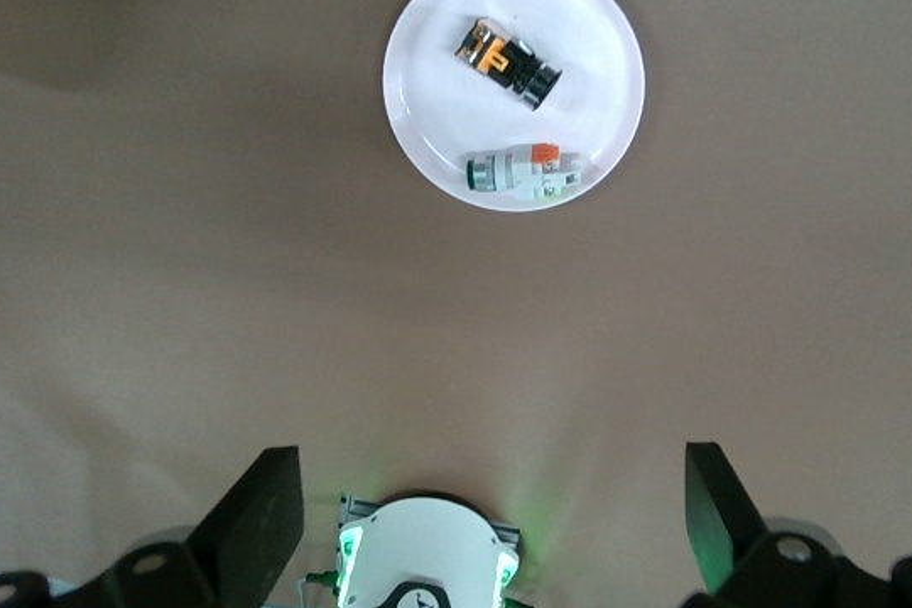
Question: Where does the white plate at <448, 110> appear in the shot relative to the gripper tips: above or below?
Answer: Above.

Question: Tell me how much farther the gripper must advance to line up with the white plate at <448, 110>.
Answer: 33.2 centimeters.

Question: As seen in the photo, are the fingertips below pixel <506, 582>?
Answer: No.

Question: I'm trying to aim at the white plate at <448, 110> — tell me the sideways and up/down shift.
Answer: 5.0 centimeters to the left, 10.2 centimeters up.

